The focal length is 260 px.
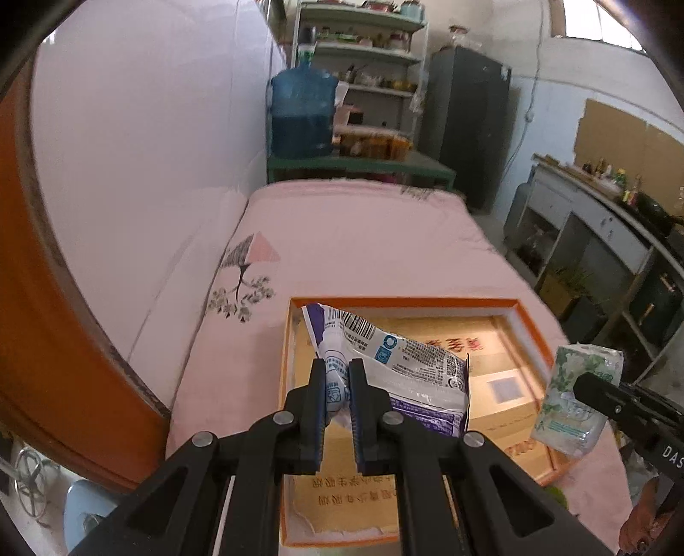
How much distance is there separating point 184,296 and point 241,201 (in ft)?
1.146

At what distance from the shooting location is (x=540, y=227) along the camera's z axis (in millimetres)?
1184

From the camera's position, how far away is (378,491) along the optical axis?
0.528 feet

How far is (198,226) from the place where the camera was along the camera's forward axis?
0.310 metres

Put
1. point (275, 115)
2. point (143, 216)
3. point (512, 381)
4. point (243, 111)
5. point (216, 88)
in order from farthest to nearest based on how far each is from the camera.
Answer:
point (275, 115) > point (243, 111) > point (216, 88) > point (512, 381) > point (143, 216)

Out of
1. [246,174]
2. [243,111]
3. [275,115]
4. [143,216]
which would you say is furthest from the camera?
[275,115]

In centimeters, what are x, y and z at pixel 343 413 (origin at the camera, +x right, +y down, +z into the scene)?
(0.2, 5.1, 10.8)

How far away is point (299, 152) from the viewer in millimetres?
932

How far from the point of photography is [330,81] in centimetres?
75.3

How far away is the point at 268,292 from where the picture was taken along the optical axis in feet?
1.056

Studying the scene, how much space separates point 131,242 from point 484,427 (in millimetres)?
350

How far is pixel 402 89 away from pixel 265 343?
215.5 cm

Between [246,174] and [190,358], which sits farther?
[246,174]

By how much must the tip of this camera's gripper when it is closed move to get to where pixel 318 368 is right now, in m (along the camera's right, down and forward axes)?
(-0.009, -0.005, -0.022)

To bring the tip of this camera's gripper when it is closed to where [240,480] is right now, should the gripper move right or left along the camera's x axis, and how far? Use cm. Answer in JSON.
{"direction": "left", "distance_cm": 2.5}

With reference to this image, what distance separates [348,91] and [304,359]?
2254 millimetres

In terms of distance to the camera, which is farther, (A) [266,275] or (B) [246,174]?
(B) [246,174]

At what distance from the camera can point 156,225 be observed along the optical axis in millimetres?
202

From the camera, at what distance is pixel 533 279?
1218 mm

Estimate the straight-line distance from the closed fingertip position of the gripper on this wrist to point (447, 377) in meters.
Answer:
0.065

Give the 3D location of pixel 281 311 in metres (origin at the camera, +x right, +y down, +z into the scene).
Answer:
(-0.066, 0.015, 0.299)

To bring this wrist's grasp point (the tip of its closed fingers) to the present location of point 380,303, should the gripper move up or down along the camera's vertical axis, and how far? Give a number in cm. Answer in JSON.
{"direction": "up", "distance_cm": 2.9}

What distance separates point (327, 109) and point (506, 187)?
1.875 m

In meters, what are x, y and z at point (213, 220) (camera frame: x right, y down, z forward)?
(-0.198, -0.122, 0.366)

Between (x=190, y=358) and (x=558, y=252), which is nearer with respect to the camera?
(x=190, y=358)

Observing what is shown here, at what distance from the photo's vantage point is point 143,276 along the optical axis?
0.184 meters

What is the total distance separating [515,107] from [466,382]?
256.6 centimetres
